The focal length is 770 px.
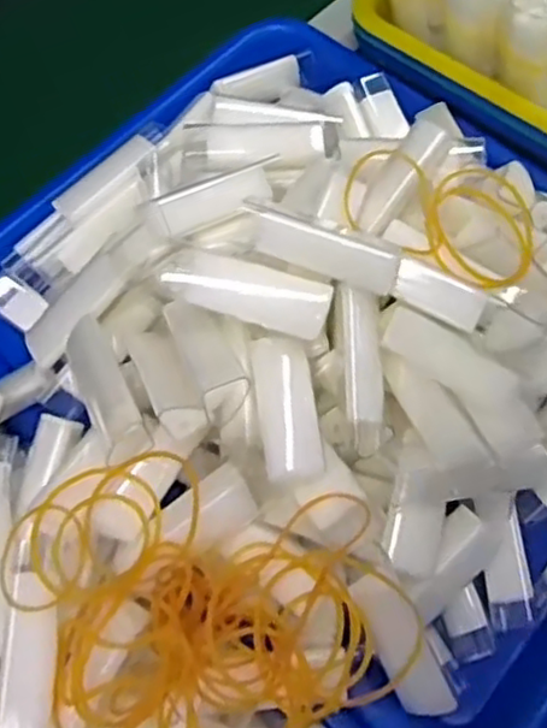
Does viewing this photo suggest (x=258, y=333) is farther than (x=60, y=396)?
No

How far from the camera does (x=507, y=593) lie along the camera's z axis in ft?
1.050

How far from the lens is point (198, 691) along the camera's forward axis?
267mm

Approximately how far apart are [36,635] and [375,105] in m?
0.277

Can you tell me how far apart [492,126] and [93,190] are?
20.7 centimetres

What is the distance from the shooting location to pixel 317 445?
29.2 cm

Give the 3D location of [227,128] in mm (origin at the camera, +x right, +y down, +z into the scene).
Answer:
(-21, -112, 348)

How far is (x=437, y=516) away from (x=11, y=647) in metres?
0.159

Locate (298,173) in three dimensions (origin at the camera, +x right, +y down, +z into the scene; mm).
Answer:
(12, -88, 338)

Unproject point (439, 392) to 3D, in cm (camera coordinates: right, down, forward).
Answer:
(6.6, 0.9, 30.1)

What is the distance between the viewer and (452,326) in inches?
11.84

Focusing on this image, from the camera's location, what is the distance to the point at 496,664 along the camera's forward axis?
322mm

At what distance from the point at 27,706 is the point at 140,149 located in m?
0.238

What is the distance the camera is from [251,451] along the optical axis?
287mm

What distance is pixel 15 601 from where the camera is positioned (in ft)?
0.946

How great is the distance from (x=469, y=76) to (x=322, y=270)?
165 mm

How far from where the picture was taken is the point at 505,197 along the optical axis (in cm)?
31.9

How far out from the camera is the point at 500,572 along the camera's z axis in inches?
12.71

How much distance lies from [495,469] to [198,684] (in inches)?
4.91
